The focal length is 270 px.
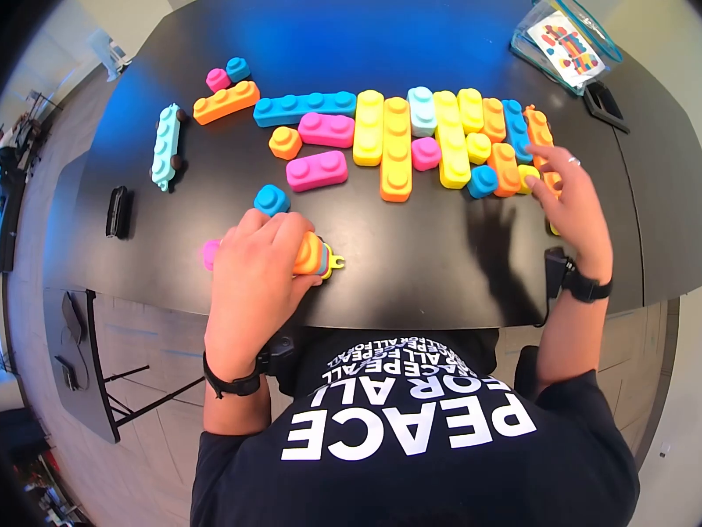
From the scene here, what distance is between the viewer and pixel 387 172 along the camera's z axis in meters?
0.367

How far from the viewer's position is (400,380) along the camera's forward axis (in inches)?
10.83

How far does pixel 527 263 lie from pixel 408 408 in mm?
330

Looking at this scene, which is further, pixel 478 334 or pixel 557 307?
pixel 478 334

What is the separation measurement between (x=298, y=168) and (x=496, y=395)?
1.259 ft

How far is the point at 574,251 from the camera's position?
10.56 inches

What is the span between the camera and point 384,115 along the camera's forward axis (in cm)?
38.5

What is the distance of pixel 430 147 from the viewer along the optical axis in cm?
36.8

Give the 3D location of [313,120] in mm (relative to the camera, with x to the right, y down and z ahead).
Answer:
(-63, -223, 381)

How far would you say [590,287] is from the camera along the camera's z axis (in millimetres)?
228

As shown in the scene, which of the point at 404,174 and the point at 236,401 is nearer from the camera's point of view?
the point at 236,401

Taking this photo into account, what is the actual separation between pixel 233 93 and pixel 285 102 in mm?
124

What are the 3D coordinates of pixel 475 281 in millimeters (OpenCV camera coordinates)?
(198, 28, 396)

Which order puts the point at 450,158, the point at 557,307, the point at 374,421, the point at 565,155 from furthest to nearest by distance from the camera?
the point at 450,158 → the point at 557,307 → the point at 565,155 → the point at 374,421

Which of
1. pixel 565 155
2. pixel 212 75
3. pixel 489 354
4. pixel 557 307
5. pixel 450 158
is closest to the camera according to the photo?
pixel 565 155

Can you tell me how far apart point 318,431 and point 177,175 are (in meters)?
0.494

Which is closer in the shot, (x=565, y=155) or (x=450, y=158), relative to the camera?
(x=565, y=155)

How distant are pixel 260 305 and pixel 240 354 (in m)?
0.056

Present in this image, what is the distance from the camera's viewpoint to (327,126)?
0.378m

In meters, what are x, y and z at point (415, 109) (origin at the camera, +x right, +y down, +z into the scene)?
(0.101, -0.253, 0.381)

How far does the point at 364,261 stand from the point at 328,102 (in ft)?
0.874

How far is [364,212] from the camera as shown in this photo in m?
0.405

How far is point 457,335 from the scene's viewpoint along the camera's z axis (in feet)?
1.634
